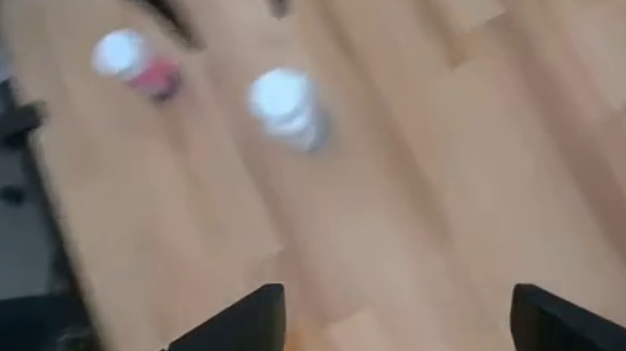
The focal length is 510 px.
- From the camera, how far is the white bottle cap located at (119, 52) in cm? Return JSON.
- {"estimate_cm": 43.2}
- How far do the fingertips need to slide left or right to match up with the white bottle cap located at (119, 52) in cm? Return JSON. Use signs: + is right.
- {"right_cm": -21.2}
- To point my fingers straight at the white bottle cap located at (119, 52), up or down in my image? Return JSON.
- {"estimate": "up"}
